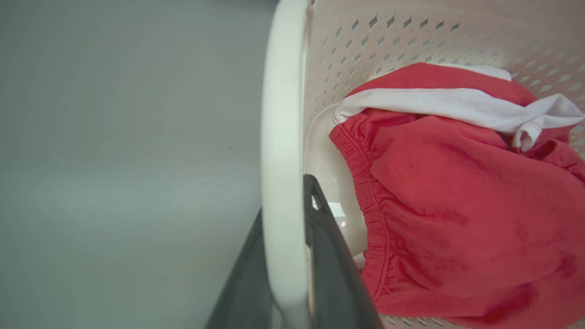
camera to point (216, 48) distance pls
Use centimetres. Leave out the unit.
39.1

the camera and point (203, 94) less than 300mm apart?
no

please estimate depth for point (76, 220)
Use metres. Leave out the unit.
0.314

